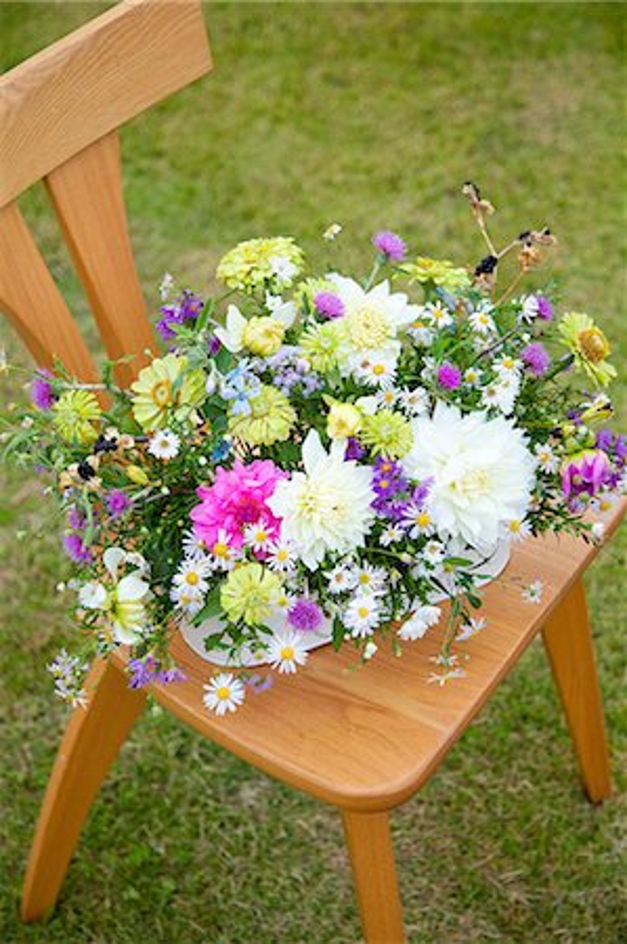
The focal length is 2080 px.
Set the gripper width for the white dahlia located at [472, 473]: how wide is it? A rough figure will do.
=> Close to 0.1 meters.
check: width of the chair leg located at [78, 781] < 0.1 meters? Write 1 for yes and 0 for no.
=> 1
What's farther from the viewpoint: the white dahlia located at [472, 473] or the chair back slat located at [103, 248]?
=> It would be the chair back slat.
